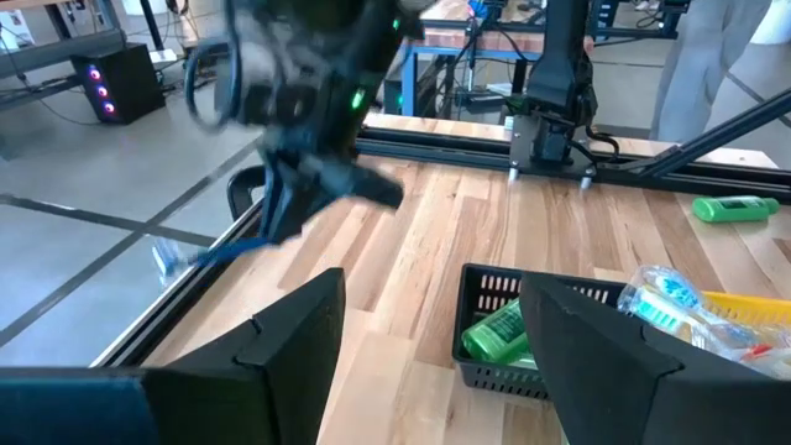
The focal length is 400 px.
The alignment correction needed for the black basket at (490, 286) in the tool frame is 0.078 m to the right and 0.132 m down.
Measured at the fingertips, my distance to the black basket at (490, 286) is 0.293 m.
